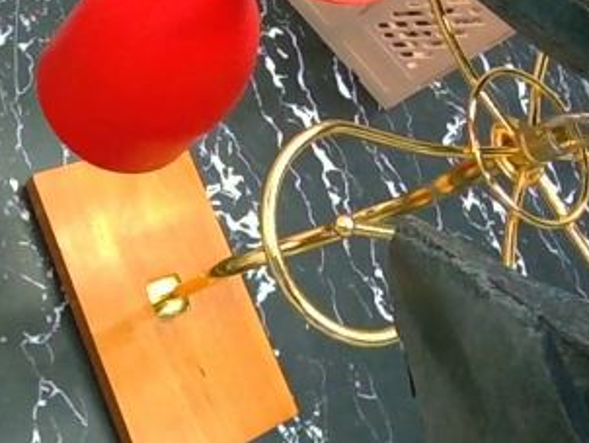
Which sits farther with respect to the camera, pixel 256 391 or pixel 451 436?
pixel 256 391

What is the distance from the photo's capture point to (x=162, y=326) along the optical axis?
0.500 m

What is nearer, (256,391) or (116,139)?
(116,139)

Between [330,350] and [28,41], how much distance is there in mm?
318

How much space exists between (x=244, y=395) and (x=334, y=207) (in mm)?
184

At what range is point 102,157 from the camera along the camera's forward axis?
1.050 ft

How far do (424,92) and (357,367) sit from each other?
27.7cm

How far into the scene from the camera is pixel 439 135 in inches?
28.93

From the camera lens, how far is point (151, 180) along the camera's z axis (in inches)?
20.56

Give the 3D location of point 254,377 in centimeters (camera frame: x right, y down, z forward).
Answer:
(-2.8, 10.4, 52.8)

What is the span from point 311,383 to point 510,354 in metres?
0.485

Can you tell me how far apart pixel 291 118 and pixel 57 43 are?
0.352 m

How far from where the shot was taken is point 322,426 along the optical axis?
57.3 cm

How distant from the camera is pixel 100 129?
1.003ft

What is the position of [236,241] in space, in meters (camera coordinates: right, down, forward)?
(-0.044, 0.014, 0.575)

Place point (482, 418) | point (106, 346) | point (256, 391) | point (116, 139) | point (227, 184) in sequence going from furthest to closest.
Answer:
1. point (227, 184)
2. point (256, 391)
3. point (106, 346)
4. point (116, 139)
5. point (482, 418)

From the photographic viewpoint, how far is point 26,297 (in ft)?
1.549

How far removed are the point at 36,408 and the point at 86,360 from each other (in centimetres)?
4.4

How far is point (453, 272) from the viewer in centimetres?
12.1

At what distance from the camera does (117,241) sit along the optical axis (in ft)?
1.627

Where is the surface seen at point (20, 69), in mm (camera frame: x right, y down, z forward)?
(-192, -106, 510)

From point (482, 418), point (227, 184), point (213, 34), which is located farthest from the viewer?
point (227, 184)
